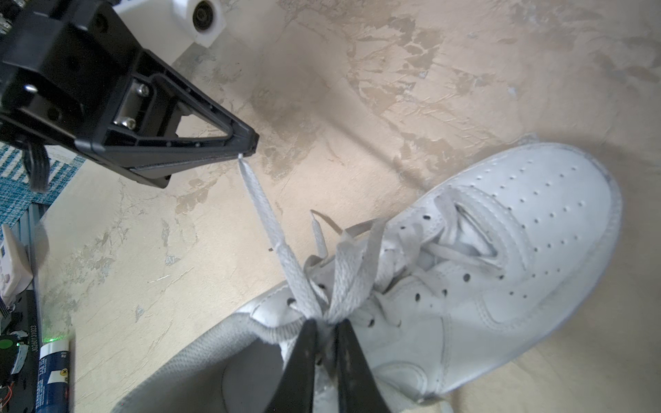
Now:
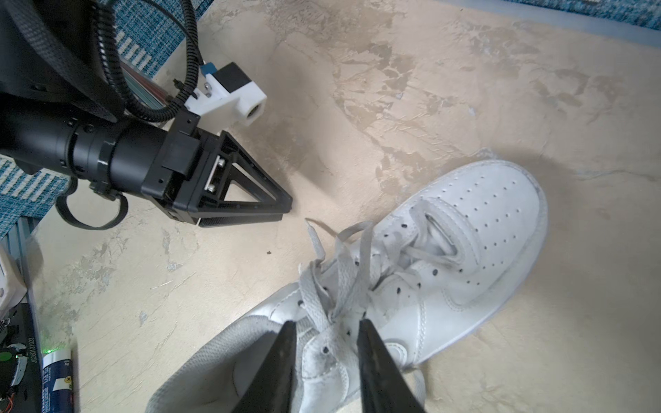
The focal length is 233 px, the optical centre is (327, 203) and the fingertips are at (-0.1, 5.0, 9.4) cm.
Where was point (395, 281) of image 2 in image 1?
[413, 284]
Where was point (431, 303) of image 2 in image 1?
[461, 316]
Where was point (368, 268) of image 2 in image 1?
[376, 263]
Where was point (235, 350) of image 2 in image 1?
[219, 356]
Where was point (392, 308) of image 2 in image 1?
[408, 319]
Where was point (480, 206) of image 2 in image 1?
[528, 197]
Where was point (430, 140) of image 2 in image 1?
[459, 125]
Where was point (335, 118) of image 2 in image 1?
[348, 102]
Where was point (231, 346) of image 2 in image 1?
[214, 350]
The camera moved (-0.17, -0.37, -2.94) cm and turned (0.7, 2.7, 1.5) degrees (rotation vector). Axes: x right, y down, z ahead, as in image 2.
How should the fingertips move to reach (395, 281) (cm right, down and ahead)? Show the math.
In image 1: (413, 284)
Lens distortion: small
With the camera's turn undone = (413, 284) rotated by (-0.7, -2.7, -1.5) degrees = (403, 284)
Parallax in x = 403 - 395 = 8 px, too small to triangulate
Depth ~ 13.8 cm
Right of the camera ~ 4.0 cm
Down from the camera ~ 4.3 cm
Offset = (right, down, depth) - fingertips = (4.0, 4.3, 13.8) - (-0.1, 5.0, 9.4) = (4.1, -0.7, 4.4) cm
Between the fingers? no
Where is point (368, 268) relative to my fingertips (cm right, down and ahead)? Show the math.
In image 1: (376, 263)
Lens distortion: small
With the camera's turn undone = (376, 263) rotated by (-0.7, -2.7, -1.5) degrees = (366, 264)
Parallax in y = 264 - 268 = -4 px, too small to triangulate
Depth ~ 13.5 cm
Right of the camera ~ 2.4 cm
Down from the camera ~ 3.6 cm
Offset = (right, down, depth) - fingertips = (2.4, 3.6, 13.5) - (-0.1, 5.0, 9.4) = (2.5, -1.4, 4.1) cm
Between the fingers? no
